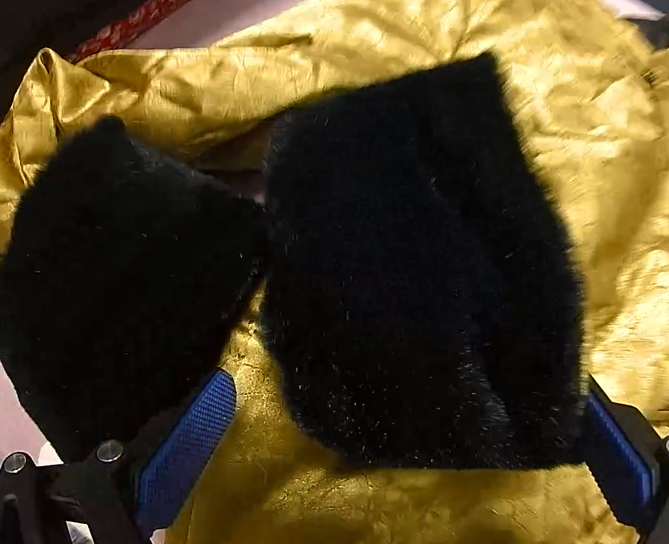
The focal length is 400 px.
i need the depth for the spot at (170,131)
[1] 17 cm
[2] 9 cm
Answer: 1
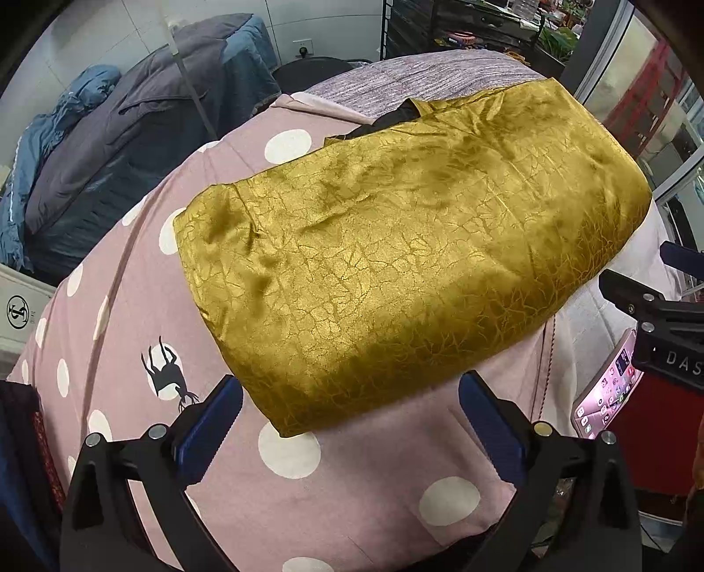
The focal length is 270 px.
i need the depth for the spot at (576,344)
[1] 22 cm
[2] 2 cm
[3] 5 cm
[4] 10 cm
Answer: 1
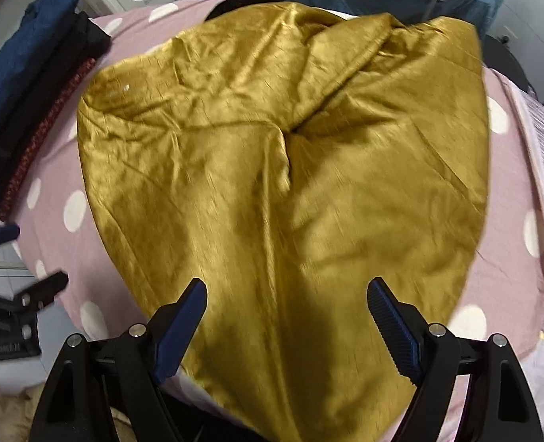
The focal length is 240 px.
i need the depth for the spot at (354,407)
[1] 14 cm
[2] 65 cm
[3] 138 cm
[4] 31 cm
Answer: 1
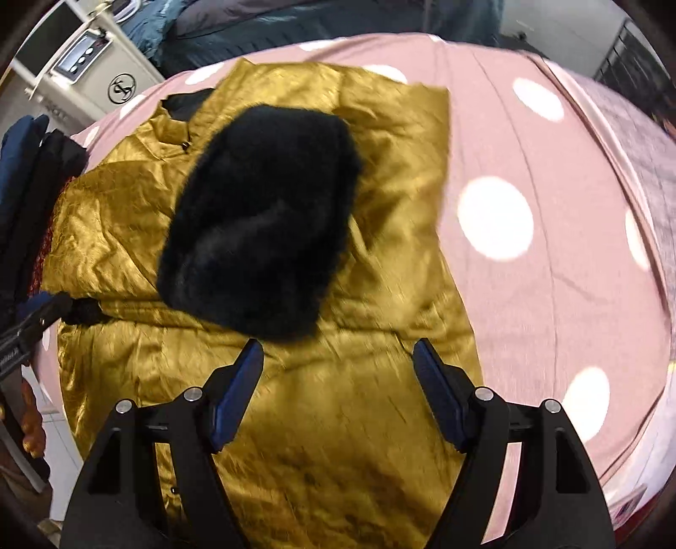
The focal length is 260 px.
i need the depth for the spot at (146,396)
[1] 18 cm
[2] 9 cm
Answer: 1
